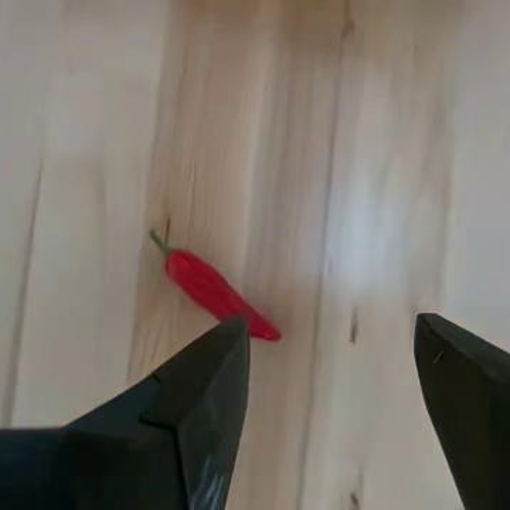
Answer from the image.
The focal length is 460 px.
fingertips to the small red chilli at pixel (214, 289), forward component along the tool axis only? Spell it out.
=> Three inches
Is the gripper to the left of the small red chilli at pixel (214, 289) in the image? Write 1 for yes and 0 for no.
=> 0
